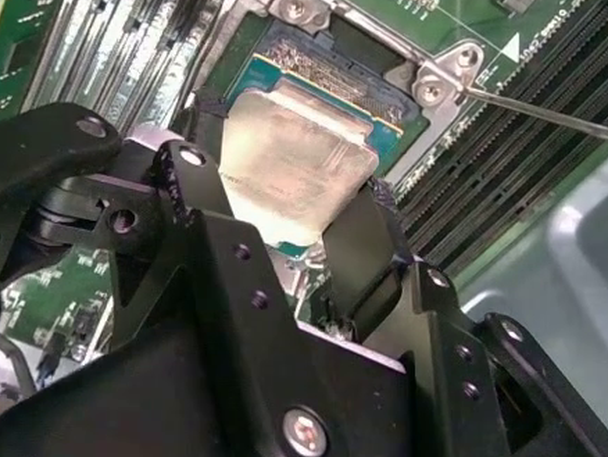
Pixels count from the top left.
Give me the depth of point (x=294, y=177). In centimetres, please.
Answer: About 14.7 cm.
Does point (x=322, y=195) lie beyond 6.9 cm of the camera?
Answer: Yes.
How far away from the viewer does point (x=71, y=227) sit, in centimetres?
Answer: About 9.5 cm.
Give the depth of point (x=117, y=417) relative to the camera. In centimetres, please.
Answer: About 6.0 cm.
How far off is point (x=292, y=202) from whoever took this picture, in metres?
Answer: About 0.152 m.
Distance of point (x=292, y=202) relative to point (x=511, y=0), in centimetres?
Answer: About 7.8 cm.
